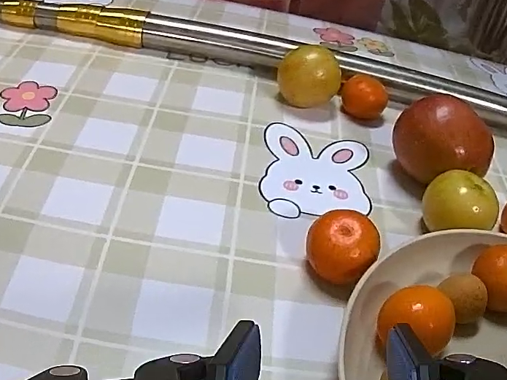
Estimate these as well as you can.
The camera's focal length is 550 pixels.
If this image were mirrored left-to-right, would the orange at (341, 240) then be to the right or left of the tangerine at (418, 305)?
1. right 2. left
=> 1
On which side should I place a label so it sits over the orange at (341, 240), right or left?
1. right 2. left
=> 1
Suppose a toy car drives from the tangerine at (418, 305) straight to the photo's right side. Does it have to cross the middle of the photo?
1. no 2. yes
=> 1
